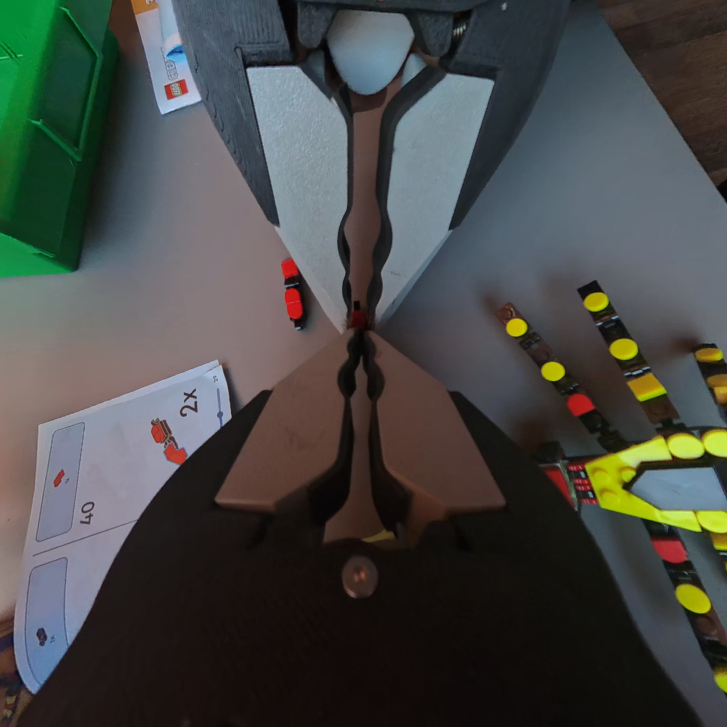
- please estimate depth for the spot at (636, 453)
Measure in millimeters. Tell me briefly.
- Looking through the camera, the spot at (636, 453) is about 105 mm away.
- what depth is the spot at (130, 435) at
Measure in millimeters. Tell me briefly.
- The range from the camera to the spot at (130, 435) is 159 mm.
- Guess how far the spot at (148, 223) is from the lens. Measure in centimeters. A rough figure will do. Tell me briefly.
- In this image, the depth of the spot at (148, 223) is roughly 19 cm.
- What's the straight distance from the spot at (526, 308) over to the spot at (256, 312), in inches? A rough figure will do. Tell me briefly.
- From the spot at (526, 308) to the spot at (256, 312) it is 6 in.
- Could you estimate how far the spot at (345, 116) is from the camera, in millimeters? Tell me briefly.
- From the lens, the spot at (345, 116) is about 84 mm away.
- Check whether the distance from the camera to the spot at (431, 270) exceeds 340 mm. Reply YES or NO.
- NO
